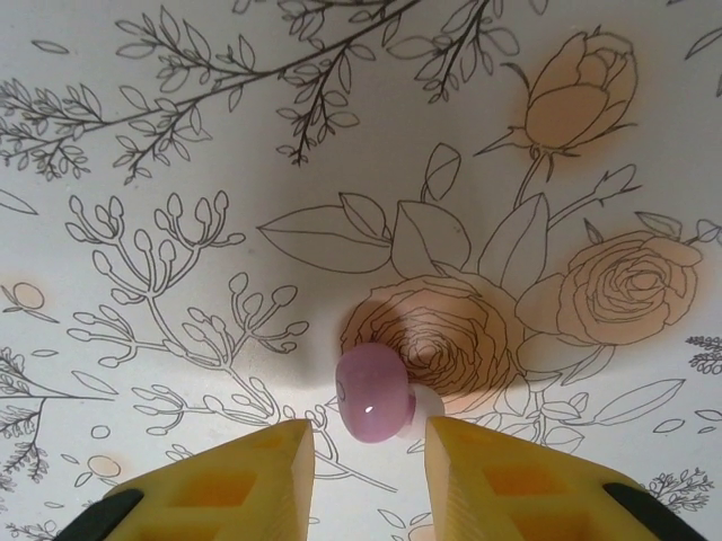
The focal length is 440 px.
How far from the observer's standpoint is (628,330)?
90 millimetres

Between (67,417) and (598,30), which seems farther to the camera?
(67,417)

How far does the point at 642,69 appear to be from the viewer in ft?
0.226

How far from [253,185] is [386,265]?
3.0 cm

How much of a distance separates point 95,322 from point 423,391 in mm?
76

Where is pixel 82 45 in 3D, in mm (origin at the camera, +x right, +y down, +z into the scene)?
(-47, -38, 73)

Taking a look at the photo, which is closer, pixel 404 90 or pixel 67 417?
pixel 404 90

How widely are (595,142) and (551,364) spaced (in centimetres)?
4.7

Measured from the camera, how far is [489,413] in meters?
0.103

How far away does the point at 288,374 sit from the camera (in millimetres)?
102

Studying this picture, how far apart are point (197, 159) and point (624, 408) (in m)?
0.106

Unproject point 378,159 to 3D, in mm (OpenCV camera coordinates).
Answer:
(3, -20, 78)

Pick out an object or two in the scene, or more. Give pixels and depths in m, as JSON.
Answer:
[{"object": "pink earbud", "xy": [372, 395], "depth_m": 0.089}]

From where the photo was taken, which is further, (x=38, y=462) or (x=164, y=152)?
(x=38, y=462)

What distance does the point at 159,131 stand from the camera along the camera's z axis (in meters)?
0.078

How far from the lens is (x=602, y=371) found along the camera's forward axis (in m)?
0.096

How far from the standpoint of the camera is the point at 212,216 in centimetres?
8.5

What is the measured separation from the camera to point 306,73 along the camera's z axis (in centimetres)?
7.3
